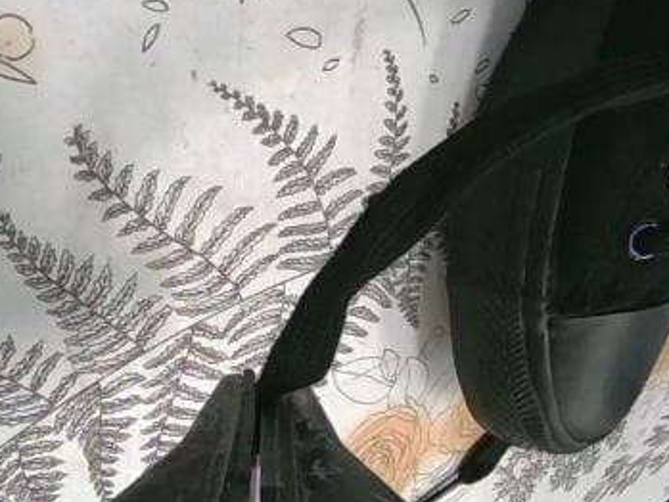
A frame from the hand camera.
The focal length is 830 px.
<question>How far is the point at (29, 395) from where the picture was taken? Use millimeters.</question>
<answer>About 156 mm.</answer>
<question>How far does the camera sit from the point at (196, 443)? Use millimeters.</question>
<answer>Looks like 104 mm.</answer>
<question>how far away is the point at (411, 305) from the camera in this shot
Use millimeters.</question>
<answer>About 221 mm.</answer>
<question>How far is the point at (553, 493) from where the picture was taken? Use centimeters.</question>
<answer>Somewhere near 32 cm.</answer>
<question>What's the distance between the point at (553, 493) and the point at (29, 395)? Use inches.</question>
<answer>I'd say 9 in.</answer>
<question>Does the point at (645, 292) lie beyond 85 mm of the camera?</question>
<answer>yes</answer>
